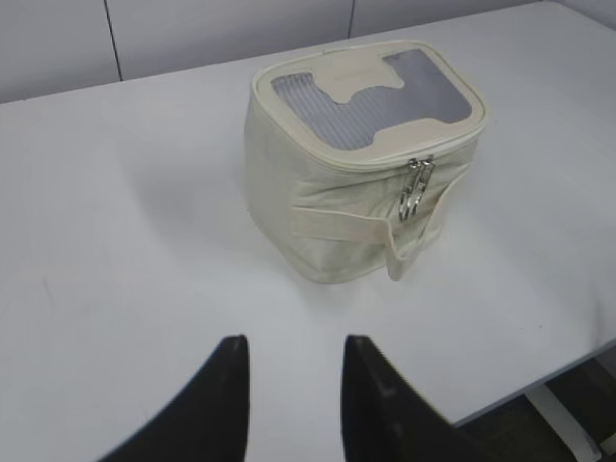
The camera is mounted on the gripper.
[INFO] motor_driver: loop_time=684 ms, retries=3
Question: Give the distance from the end effector fingertips to the bag at pixel <362, 167>. Give it in centimetres.
Answer: The fingertips are 26.1 cm from the bag at pixel <362, 167>.

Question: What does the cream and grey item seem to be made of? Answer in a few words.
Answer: Some kind of fabric.

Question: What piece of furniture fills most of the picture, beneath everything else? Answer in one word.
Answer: Table

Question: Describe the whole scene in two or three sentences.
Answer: A cream item with grey panels on top and metal pulls on its front sits on a plain white surface. Two black gripper fingers reach in from the bottom edge. The rest of the surface in view looks clear.

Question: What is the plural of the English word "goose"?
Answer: The plural of "goose" is "geese".

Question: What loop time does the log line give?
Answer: The log line gives a loop time of 684 ms.

